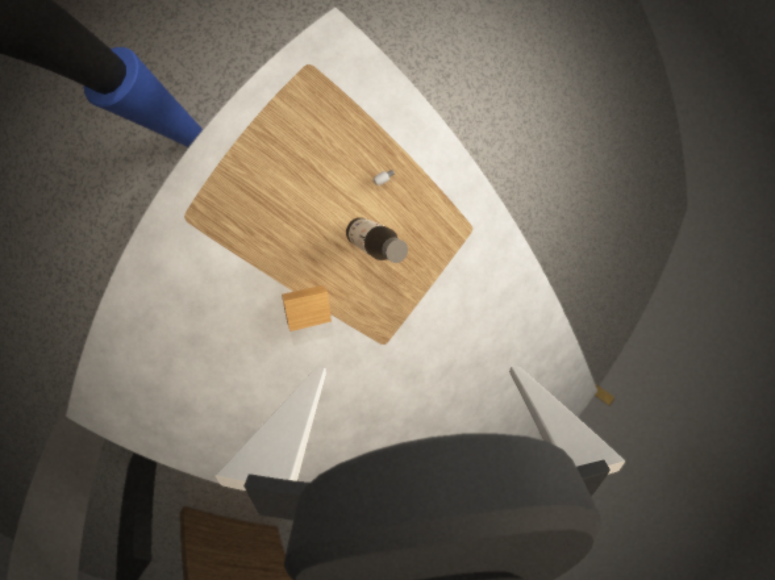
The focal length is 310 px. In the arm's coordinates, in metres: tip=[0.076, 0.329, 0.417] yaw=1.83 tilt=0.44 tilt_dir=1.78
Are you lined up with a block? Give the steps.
Block: pixel (307, 308)
Going straight down, the gripper lands at: (295, 233)
Offset right in the image: about 0.004 m
Offset up in the image: about -0.112 m
Image right, in the arm's axes = (cos(yaw), sin(yaw)) = (cos(1.83), sin(1.83)) = (-0.256, 0.967)
Image up, in the arm's axes = (-sin(yaw), cos(yaw)) = (-0.967, -0.256)
Move = offset right * image right + offset up * image up = 0.004 * (-0.256, 0.967) + (-0.112) * (-0.967, -0.256) = (0.107, 0.033) m
Goal = tip + move = (0.076, 0.329) + (0.107, 0.033) = (0.183, 0.362) m
Distance to move = sqrt(0.107^2 + 0.033^2) = 0.112 m
Lined up (within 0.02 m)? 0.112 >= 0.02, so no
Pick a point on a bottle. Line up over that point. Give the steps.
Bottle: pixel (376, 240)
Going straight down, the gripper lands at: (295, 233)
Offset right in the image: about 0.088 m
Offset up in the image: about 0.003 m
Image right, in the arm's axes = (cos(yaw), sin(yaw)) = (cos(1.83), sin(1.83)) = (-0.256, 0.967)
Image up, in the arm's axes = (-sin(yaw), cos(yaw)) = (-0.967, -0.256)
Move = offset right * image right + offset up * image up = 0.088 * (-0.256, 0.967) + 0.003 * (-0.967, -0.256) = (-0.025, 0.084) m
Goal = tip + move = (0.076, 0.329) + (-0.025, 0.084) = (0.051, 0.413) m
Distance to move = sqrt((-0.025)^2 + 0.084^2) = 0.088 m
Lined up before moving (within 0.02 m)? 0.088 >= 0.02, so no
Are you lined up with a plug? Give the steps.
Plug: pixel (383, 176)
Going straight down, the gripper lands at: (295, 233)
Offset right in the image: about 0.137 m
Offset up in the image: about 0.081 m
Image right, in the arm's axes = (cos(yaw), sin(yaw)) = (cos(1.83), sin(1.83)) = (-0.256, 0.967)
Image up, in the arm's axes = (-sin(yaw), cos(yaw)) = (-0.967, -0.256)
Move = offset right * image right + offset up * image up = 0.137 * (-0.256, 0.967) + 0.081 * (-0.967, -0.256) = (-0.113, 0.112) m
Goal = tip + move = (0.076, 0.329) + (-0.113, 0.112) = (-0.037, 0.441) m
Distance to move = sqrt((-0.113)^2 + 0.112^2) = 0.159 m
Lined up (within 0.02 m)? 0.159 >= 0.02, so no
